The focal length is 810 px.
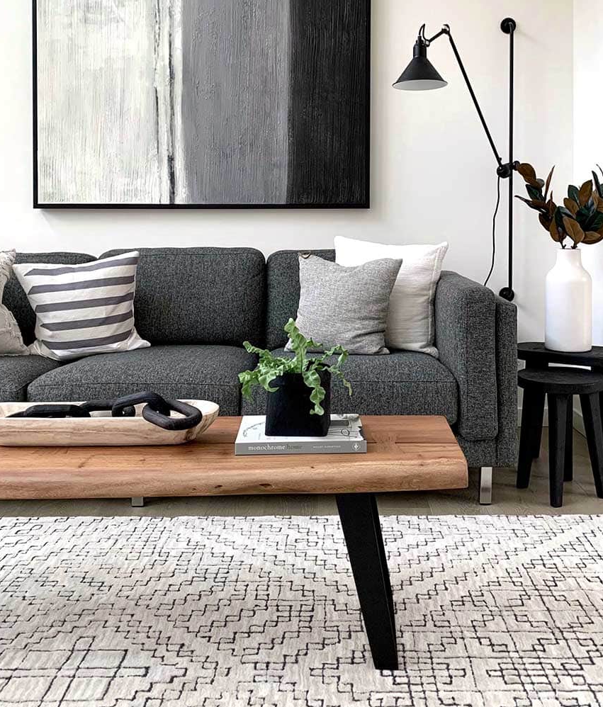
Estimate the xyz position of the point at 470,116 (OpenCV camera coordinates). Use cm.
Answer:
(75, -106, 361)

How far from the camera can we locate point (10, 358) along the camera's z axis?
2.94 m

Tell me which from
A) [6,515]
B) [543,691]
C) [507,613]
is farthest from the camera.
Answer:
[6,515]

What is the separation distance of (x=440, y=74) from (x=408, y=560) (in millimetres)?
2302

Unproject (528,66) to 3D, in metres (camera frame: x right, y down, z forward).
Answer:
(1.01, -1.28, 3.60)

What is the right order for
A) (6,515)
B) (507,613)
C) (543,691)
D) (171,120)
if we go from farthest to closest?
(171,120) > (6,515) > (507,613) > (543,691)

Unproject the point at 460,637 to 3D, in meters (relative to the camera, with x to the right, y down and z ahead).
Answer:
(0.34, 0.61, 1.75)

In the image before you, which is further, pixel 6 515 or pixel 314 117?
pixel 314 117

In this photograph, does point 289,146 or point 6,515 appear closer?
point 6,515

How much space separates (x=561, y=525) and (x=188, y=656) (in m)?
1.31

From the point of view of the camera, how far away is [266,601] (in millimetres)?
1937

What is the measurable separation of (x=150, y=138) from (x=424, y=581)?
2339mm

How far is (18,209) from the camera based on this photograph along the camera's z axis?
11.9ft

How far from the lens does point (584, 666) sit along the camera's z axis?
1.62 meters

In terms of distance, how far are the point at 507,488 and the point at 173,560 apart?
128 cm

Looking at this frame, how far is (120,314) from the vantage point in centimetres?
307

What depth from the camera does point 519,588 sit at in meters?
2.01

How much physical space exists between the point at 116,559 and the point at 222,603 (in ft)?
1.38

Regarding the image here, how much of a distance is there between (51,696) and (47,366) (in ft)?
5.22

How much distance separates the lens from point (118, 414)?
173 centimetres

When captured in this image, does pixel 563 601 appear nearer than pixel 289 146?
Yes

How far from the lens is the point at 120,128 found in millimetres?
3535

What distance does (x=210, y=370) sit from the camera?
8.92ft
